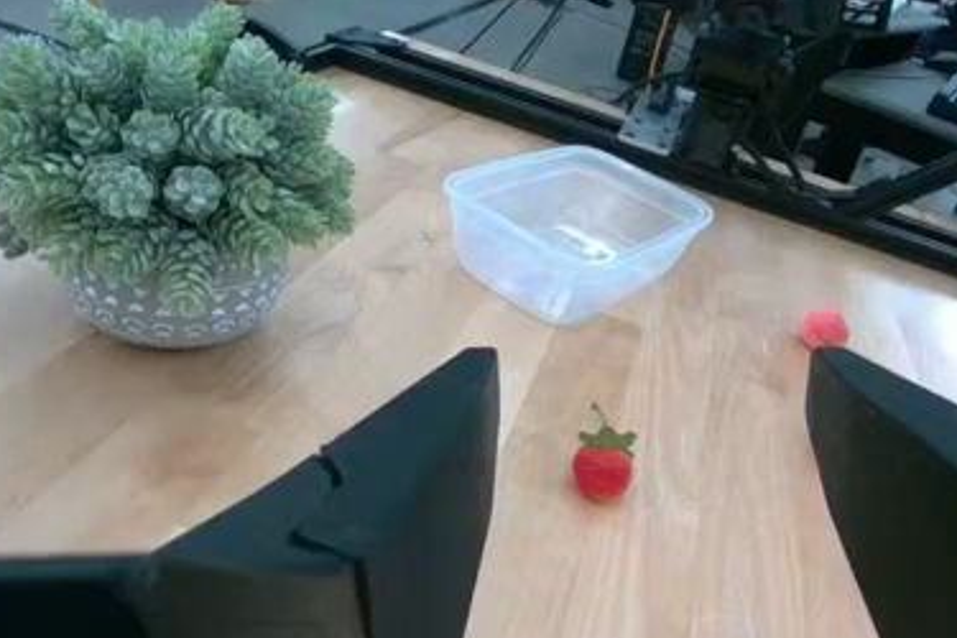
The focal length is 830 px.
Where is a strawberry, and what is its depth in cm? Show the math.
Pixel: (606, 468)
Edges: (593, 498), (614, 429)
Apparent size = √((614 − 593)² + (498 − 429)²) = 72 px
Real size ≈ 3.3 cm
Distance = focal length × real size ÷ apparent size = 830 × 3.3 ÷ 72 = 38.0 cm
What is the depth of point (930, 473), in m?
0.075
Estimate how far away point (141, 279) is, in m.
0.312
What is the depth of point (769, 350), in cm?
52.6
